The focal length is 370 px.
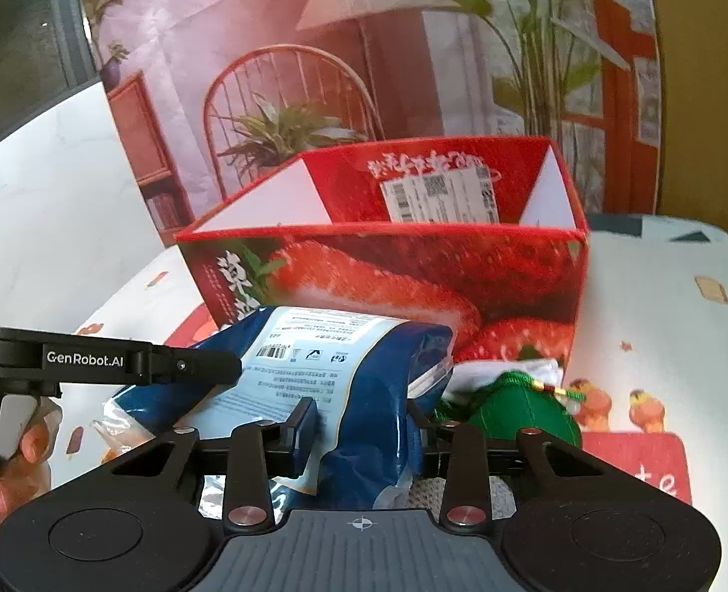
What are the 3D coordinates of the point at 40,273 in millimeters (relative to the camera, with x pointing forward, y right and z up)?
(893, -1079, 98)

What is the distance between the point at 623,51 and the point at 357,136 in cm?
50.5

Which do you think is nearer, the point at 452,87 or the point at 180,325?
the point at 180,325

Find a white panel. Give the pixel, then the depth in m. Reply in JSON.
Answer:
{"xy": [52, 195], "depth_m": 0.852}

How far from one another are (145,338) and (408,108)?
0.55m

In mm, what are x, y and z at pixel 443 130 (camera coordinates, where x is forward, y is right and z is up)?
(595, 139, 288)

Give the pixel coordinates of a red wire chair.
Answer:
(286, 100)

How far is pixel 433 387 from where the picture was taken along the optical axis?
15.5 cm

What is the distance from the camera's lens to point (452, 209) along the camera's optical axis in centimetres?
41.1

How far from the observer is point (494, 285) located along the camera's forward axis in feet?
0.65

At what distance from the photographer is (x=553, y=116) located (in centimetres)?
49.9

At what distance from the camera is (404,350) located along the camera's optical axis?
0.483 feet

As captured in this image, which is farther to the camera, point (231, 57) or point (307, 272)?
point (231, 57)

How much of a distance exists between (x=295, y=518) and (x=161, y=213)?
1073 mm

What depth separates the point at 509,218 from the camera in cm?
39.0

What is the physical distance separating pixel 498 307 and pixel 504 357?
4.0 cm

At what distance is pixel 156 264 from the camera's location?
0.61m

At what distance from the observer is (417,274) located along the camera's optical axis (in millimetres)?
215

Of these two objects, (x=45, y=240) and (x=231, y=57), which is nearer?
(x=231, y=57)
